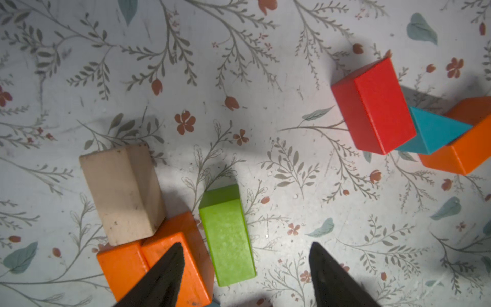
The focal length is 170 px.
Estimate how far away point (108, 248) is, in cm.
11.8
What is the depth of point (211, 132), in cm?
13.8
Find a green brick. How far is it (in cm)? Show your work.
Pixel: (225, 233)
Opposite edges: (206, 240), (247, 231)
Apparent span = √((247 − 206)² + (240 − 231)²) = 42 px
Actual span ≈ 2.9 cm
Depth = focal length × actual span ÷ apparent span = 170 × 2.9 ÷ 42 = 11.7 cm
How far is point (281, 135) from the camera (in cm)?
14.4
